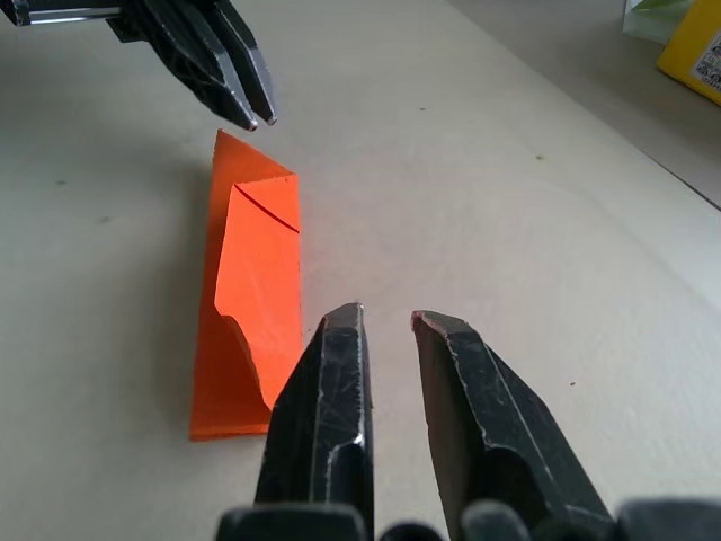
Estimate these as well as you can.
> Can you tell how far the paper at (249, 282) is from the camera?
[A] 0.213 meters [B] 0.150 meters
[B] 0.150 meters
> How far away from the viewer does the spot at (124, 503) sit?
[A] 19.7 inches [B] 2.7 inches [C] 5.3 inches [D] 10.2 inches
[C] 5.3 inches
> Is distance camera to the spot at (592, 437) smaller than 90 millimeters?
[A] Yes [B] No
[B] No
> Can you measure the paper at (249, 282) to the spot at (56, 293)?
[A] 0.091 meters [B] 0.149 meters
[A] 0.091 meters
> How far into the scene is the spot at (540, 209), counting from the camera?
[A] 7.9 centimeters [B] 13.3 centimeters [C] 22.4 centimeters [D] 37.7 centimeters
[C] 22.4 centimeters
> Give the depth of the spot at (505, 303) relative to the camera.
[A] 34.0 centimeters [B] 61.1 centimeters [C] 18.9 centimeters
[C] 18.9 centimeters
